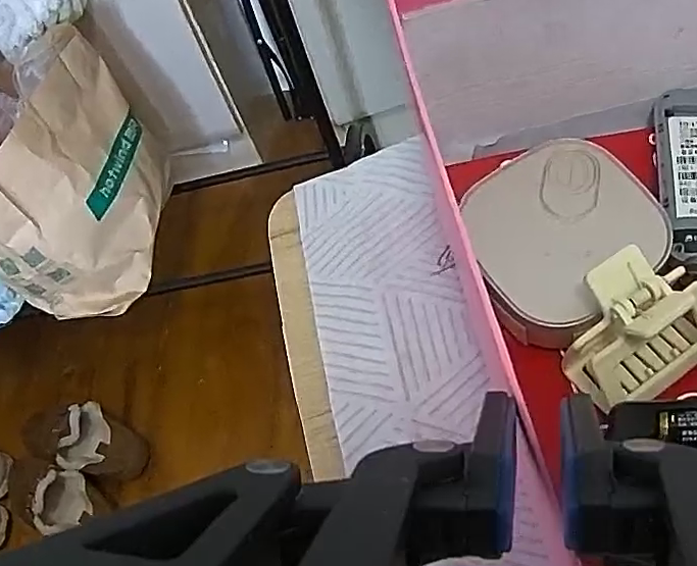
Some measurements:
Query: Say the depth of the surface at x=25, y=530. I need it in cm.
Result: The camera is 110.5 centimeters from the surface at x=25, y=530.
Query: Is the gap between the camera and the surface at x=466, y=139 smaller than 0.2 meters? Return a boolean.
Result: false
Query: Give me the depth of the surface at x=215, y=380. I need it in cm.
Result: Somewhere near 119.2 centimeters.
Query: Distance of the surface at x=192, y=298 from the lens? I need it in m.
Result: Somewhere near 1.310 meters.
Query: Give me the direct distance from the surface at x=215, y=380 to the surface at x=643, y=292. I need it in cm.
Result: approx 101.4 centimeters
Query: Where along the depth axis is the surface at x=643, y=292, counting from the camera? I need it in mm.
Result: Its depth is about 239 millimeters.
